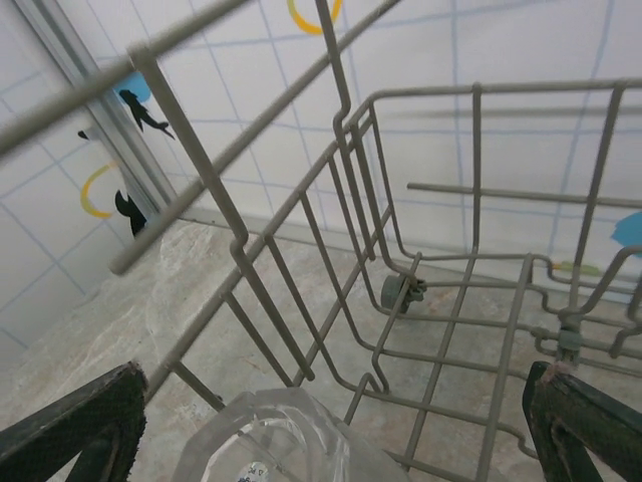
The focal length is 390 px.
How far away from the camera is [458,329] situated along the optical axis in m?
0.289

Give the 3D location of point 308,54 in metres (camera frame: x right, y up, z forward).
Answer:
(-0.013, 0.147, 0.307)

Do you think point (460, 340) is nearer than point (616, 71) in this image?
No

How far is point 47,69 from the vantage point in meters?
0.425

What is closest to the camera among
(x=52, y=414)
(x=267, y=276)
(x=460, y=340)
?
(x=52, y=414)

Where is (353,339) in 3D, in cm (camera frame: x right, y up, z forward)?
(2.3, -7.7, 30.8)

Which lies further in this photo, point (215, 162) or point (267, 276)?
point (267, 276)

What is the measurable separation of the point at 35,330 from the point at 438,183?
1.589 ft

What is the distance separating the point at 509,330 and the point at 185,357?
265 mm

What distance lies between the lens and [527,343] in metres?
0.262

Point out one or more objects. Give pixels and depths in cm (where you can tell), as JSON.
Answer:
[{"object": "small grey roller", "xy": [395, 290], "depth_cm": 28.4}, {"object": "clear cup", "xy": [271, 442]}]

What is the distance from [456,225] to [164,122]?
347mm

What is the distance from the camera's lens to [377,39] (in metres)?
0.273

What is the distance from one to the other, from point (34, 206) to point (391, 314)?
422 mm

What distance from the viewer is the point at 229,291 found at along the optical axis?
0.475 ft

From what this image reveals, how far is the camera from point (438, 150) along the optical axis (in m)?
0.310

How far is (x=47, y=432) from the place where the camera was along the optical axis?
0.064 metres

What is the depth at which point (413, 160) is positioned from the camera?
32.9 centimetres
